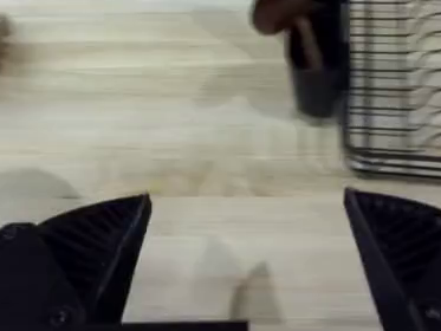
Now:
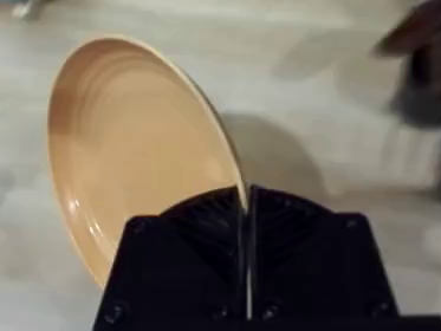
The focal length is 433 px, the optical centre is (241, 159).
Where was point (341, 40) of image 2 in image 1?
[246, 71]
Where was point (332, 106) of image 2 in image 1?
[248, 121]
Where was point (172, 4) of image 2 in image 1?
[102, 63]
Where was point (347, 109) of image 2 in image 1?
[260, 120]
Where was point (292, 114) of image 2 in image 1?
[216, 131]
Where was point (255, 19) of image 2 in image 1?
[175, 65]
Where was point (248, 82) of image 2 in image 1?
[175, 112]
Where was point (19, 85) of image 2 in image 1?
out of view
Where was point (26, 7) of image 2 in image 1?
out of view
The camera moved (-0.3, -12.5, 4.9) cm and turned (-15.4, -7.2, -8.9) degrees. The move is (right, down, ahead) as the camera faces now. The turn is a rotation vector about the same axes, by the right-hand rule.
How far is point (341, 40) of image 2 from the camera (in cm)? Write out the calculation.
In image 1: (246, 71)
Lens distortion: small
Corrected for the turn = (246, 71) rotated by (15.4, 7.2, 8.9) degrees = (329, -56)
Shift in y = -56 - 40 = -96 px
Pixels from centre = -56 - 159 = -215 px
Depth = (focal length · move down - pixels from centre · move ahead) / shift = (433 · (-12.5) - (-215) · 4.9) / (-96) = (-5412.5 - (-1053.5)) / (-96) = -4359 / (-96) = 45.4 cm
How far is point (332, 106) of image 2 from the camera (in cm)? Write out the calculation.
In image 1: (248, 121)
Lens distortion: small
Corrected for the turn = (248, 121) rotated by (15.4, 7.2, 8.9) degrees = (321, 3)
Shift in y = 3 - 106 = -103 px
Pixels from centre = 3 - 159 = -156 px
Depth = (focal length · move down - pixels from centre · move ahead) / shift = (433 · (-12.5) - (-156) · 4.9) / (-103) = (-5412.5 - (-764.4)) / (-103) = -4648.1 / (-103) = 45.1 cm
